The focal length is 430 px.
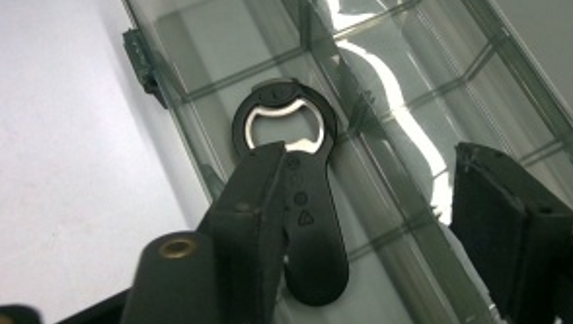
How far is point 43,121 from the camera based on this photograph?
0.663 feet

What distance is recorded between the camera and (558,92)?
19.2cm

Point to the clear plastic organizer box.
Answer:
(390, 34)

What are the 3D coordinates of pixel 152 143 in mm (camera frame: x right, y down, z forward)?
(-59, -9, 197)

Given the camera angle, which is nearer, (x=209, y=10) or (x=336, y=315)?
(x=336, y=315)

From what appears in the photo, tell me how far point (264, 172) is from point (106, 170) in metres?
0.131

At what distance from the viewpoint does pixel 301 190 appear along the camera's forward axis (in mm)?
177

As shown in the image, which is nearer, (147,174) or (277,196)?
(277,196)

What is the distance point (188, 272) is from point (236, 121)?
13.2 centimetres

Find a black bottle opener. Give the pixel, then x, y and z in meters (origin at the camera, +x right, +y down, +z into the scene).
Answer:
(299, 200), at (0.006, 0.016, 0.176)

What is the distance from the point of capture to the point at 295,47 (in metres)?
0.206

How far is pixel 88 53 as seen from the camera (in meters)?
0.210

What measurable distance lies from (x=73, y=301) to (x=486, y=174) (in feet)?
0.555

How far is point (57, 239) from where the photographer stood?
18.8 centimetres

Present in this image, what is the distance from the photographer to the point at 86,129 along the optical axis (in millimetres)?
200

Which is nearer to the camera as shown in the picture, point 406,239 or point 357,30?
point 406,239

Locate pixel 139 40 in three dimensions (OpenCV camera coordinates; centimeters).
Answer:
(-5.7, -4.8, 17.2)

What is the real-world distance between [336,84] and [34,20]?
0.150m

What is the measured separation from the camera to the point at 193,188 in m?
0.191
